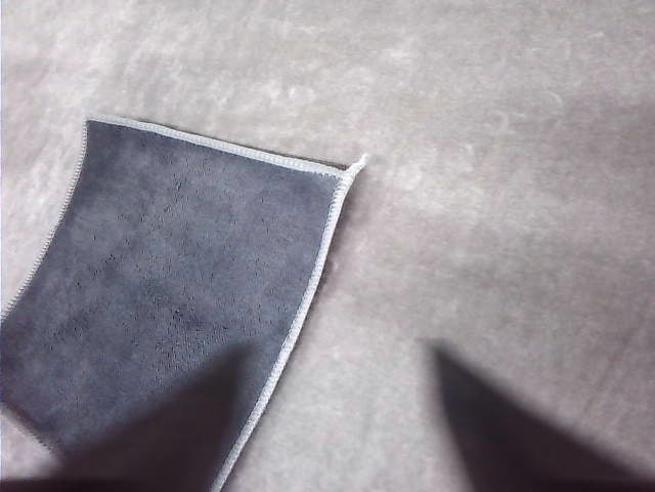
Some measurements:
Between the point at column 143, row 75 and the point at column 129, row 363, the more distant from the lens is the point at column 143, row 75.
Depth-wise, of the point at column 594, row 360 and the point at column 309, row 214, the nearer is the point at column 594, row 360.
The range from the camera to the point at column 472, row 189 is 22.4 cm.
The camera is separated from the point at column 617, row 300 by 18.3 cm.
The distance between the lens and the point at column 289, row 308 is 25.1 cm.
